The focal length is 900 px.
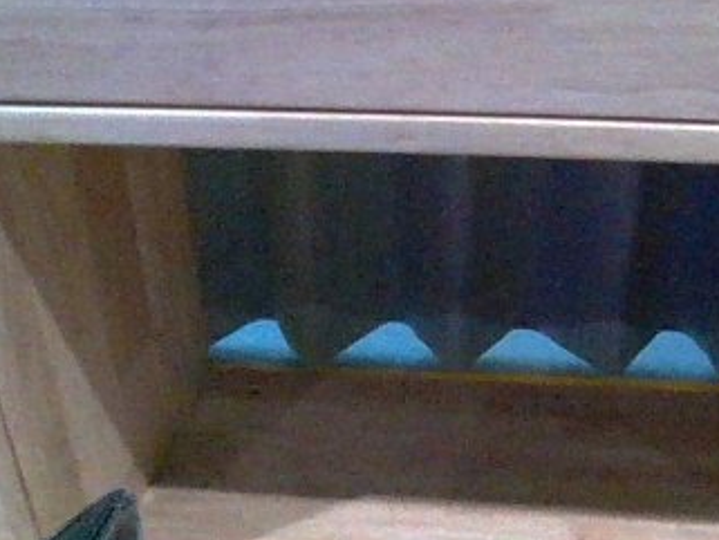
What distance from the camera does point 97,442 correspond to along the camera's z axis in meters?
0.623

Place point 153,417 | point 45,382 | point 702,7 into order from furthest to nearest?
point 153,417 > point 45,382 > point 702,7

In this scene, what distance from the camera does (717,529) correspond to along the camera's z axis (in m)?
0.648

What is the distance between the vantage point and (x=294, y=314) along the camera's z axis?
0.857 metres

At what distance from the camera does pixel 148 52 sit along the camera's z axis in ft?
1.328

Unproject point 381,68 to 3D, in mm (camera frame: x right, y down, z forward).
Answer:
(10, -86, 389)

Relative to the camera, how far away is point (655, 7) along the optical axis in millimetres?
361

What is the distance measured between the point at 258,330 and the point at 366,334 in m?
0.106

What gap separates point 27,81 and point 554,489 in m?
0.493

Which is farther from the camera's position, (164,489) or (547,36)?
(164,489)

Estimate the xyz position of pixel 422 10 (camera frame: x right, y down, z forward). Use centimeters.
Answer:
(2.6, -10.7, 37.5)

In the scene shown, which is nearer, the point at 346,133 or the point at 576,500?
the point at 346,133

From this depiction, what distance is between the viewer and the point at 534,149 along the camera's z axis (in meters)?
0.394

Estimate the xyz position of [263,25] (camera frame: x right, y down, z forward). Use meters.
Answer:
(-0.040, -0.103, 0.389)

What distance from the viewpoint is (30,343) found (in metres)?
0.536

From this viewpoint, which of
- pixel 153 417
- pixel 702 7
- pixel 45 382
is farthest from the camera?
pixel 153 417

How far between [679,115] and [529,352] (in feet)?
1.656

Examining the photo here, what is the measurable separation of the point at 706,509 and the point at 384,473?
25.9 centimetres

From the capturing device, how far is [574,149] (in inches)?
15.41

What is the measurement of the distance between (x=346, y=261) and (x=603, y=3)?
0.497m

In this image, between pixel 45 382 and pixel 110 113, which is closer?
pixel 110 113

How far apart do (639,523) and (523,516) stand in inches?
3.52

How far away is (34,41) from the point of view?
1.353ft
